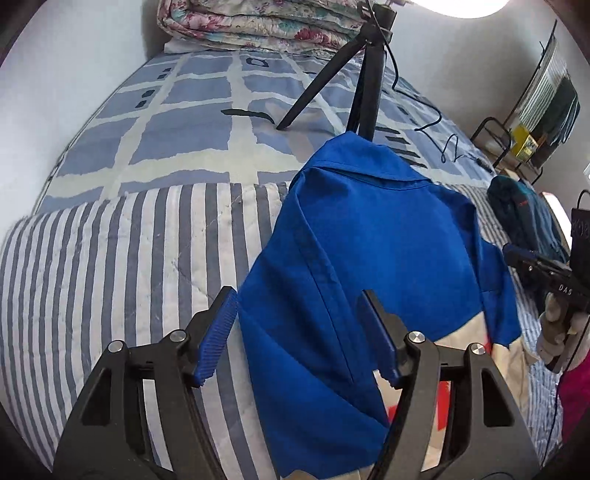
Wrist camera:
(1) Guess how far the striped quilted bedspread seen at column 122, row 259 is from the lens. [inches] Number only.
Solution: 5.3
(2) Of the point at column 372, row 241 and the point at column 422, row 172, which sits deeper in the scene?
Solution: point at column 422, row 172
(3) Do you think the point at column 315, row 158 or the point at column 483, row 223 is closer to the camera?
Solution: point at column 315, row 158
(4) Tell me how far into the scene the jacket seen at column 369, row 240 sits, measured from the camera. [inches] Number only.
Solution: 6.2
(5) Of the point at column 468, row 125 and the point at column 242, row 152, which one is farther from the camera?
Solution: point at column 468, row 125
